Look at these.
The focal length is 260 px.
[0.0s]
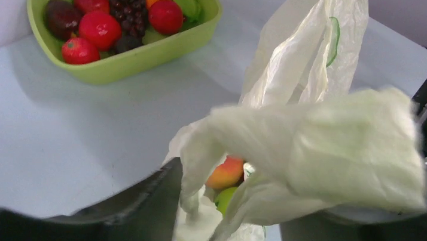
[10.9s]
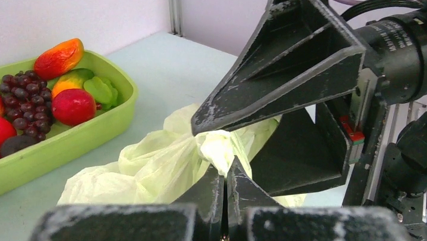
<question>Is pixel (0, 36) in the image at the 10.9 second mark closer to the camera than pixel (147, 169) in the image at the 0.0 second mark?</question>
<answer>No</answer>
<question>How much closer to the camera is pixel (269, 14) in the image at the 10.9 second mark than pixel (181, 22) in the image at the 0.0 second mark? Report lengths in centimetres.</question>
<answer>45.0 centimetres</answer>
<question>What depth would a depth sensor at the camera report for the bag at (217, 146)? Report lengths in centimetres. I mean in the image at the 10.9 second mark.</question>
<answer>11.6 centimetres</answer>
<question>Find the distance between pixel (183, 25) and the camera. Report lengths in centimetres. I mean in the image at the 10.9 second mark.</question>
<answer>93.9 centimetres</answer>
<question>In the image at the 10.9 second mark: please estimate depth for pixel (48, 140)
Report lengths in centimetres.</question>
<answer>40.0 centimetres</answer>
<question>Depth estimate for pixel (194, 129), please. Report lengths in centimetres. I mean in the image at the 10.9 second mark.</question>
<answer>12.1 centimetres</answer>
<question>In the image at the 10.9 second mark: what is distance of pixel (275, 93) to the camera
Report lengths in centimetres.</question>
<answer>11.2 centimetres</answer>
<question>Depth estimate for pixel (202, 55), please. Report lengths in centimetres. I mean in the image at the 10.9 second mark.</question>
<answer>78.4 centimetres</answer>
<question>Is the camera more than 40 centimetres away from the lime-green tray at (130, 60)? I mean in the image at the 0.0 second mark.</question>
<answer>Yes</answer>
